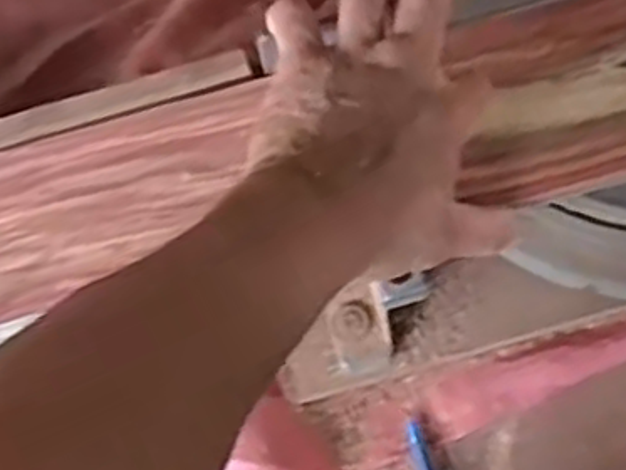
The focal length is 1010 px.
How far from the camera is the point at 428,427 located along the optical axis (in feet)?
1.962

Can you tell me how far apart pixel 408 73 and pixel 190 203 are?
13.2cm

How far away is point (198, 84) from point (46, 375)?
277 mm

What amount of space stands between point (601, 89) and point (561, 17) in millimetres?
46

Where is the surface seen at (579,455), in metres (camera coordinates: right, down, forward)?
(0.158, 0.131, 0.584)

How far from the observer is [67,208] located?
0.507 m

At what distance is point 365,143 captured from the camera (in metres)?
0.432

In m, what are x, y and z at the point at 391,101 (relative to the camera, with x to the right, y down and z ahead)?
(0.035, -0.058, 0.441)

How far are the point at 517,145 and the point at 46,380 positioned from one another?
30.4 centimetres

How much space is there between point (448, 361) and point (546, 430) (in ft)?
0.232

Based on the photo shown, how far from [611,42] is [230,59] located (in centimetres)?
19.5

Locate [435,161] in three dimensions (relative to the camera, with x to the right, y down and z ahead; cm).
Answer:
(5.5, -3.2, 44.8)

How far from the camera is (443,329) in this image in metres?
0.584

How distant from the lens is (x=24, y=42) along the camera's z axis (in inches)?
26.10

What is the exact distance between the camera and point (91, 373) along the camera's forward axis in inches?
10.80

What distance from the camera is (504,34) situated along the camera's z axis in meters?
0.522

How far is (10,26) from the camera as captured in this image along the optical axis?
660mm

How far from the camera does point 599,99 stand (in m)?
0.501
